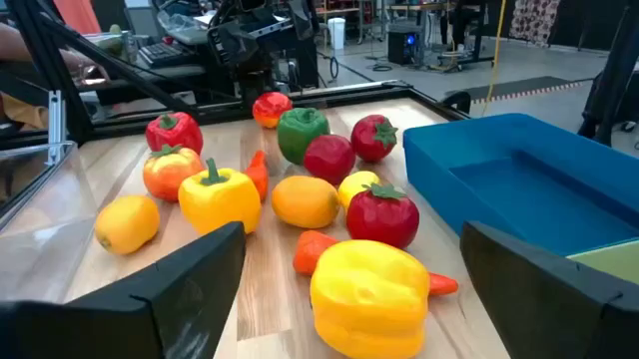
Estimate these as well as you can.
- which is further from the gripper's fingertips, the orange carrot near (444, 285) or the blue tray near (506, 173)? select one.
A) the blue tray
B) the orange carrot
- A)
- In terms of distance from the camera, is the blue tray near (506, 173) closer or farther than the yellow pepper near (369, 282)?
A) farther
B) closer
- A)
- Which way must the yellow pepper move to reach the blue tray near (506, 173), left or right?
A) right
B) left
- A)
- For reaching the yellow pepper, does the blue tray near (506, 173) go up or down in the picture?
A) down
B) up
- A)
